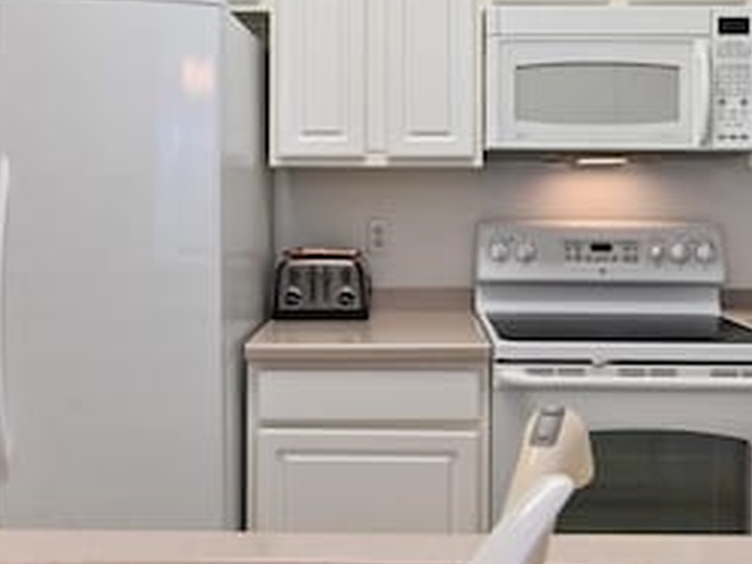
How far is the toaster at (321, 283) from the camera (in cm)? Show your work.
Opposite edges: (273, 285), (371, 284)
True size ≈ 27.9 cm
Size in pixels = √((371 - 273)² + (285 - 284)²) = 98 px
Focal length ≈ 1040 px
Depth = focal length × true size / size in pixels = 1040 × 27.9 / 98 = 296.1 cm
